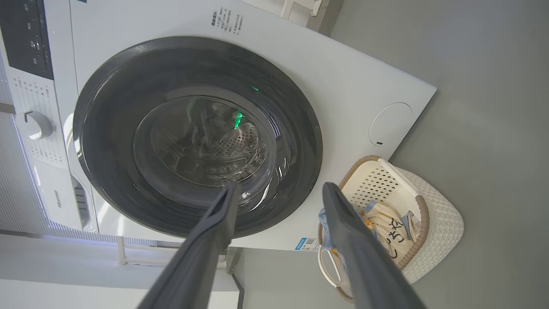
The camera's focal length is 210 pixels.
Which has the larger depth value, the spot at x=196, y=183 or the spot at x=475, y=219?
The spot at x=196, y=183
depth from camera for the spot at x=283, y=216
Around 20.7 in
How far back is the spot at x=276, y=272 relative to the spot at x=402, y=39, as seen by the camera?
Around 20.8 in
Checking: how far is the spot at x=196, y=183 from the spot at x=402, y=39?
Around 26.5 in
How far into the scene is the spot at x=190, y=13, counting from the camera?
Around 12.1 in
How far off is the spot at x=46, y=123 from whoever took this picture?
Around 14.7 in
What is the true 3D distance from the spot at x=283, y=216 to the spot at x=46, y=123?
Around 20.2 in
